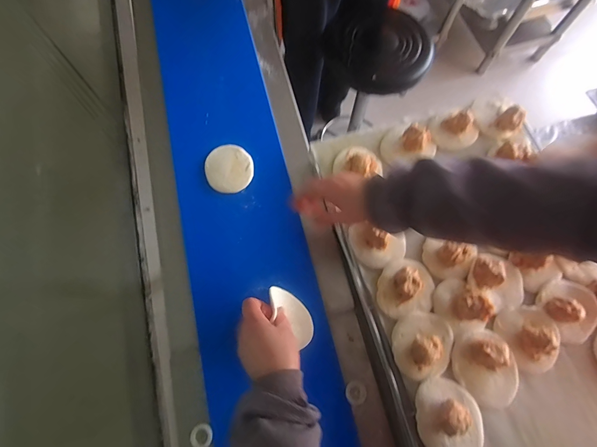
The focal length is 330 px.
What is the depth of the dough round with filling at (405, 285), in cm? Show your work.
Endpoints: (399, 259), (399, 318)
Physical size ≈ 8.8 cm
Apparent size = 318 − 259 = 59 px
Depth = focal length × physical size ÷ apparent size = 330 × 8.8 ÷ 59 = 49.2 cm
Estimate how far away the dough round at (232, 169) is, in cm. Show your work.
Endpoints: (204, 169), (254, 169)
Physical size ≈ 9.0 cm
Apparent size = 254 − 204 = 50 px
Depth = focal length × physical size ÷ apparent size = 330 × 9.0 ÷ 50 = 59.4 cm
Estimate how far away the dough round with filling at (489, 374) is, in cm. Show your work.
Endpoints: (486, 329), (486, 407)
Physical size ≈ 10.7 cm
Apparent size = 407 − 329 = 78 px
Depth = focal length × physical size ÷ apparent size = 330 × 10.7 ÷ 78 = 45.3 cm
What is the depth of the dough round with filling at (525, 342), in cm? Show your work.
Endpoints: (507, 308), (549, 369)
Physical size ≈ 10.6 cm
Apparent size = √((549 − 507)² + (369 − 308)²) = 74 px
Depth = focal length × physical size ÷ apparent size = 330 × 10.6 ÷ 74 = 47.3 cm
